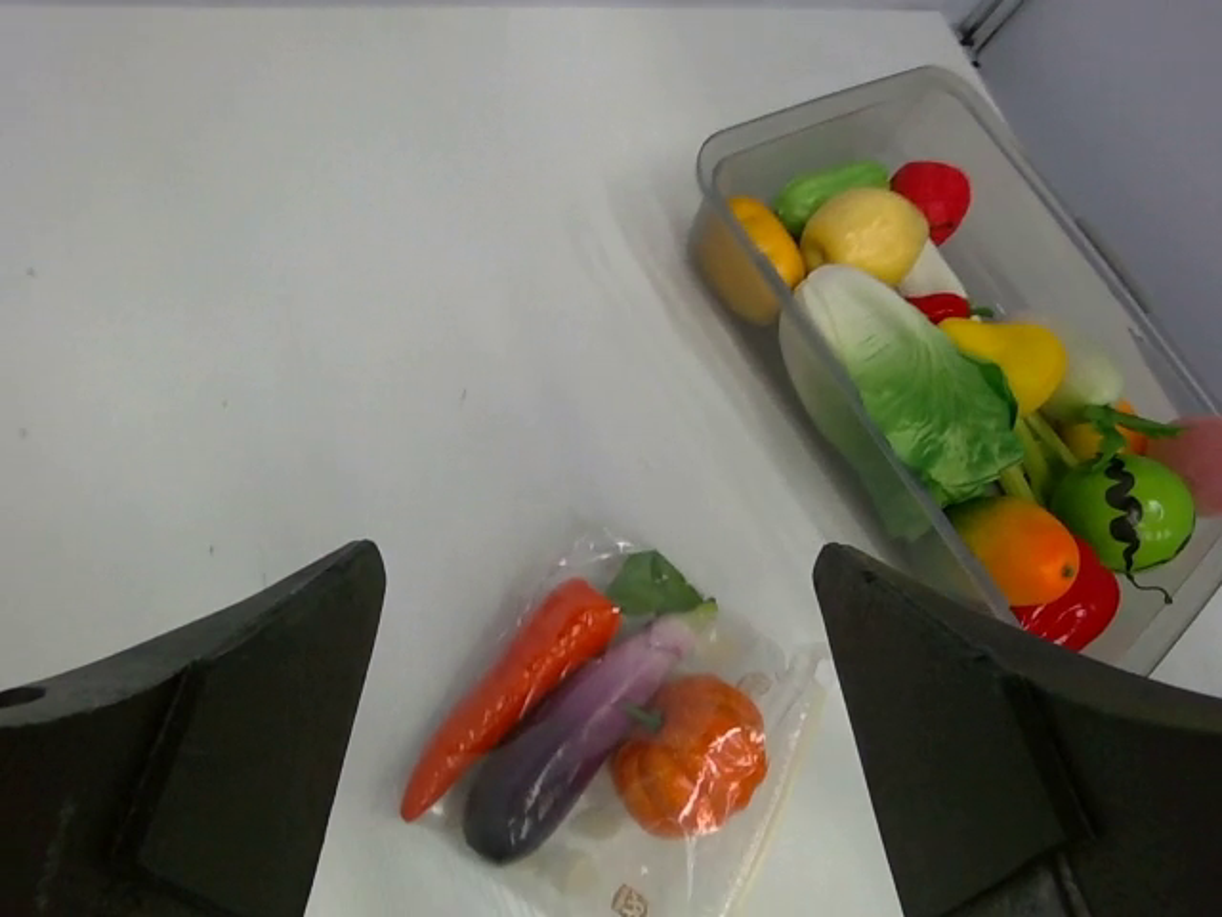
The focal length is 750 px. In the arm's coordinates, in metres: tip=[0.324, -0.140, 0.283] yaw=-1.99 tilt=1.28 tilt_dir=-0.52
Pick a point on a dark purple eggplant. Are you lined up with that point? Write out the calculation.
Dark purple eggplant: pixel (527, 784)
Going straight down, the gripper lands at: (435, 694)
Gap right in the picture ≈ 0.042 m
Gap up in the picture ≈ -0.043 m
Picture right, in the arm's axes = (cos(yaw), sin(yaw)) = (cos(-1.99), sin(-1.99)) = (-0.407, -0.913)
Picture up, in the arm's axes = (-sin(yaw), cos(yaw)) = (0.913, -0.407)
Move = gap right × picture right + gap up × picture up = 0.042 × (-0.407, -0.913) + (-0.043) × (0.913, -0.407) = (-0.056, -0.021) m
Goal = tip + move = (0.324, -0.140) + (-0.056, -0.021) = (0.268, -0.161) m
Distance to move = √((-0.056)² + (-0.021)²) = 0.060 m
Lined up (within 0.02 m)? 0.060 ≥ 0.02, so no
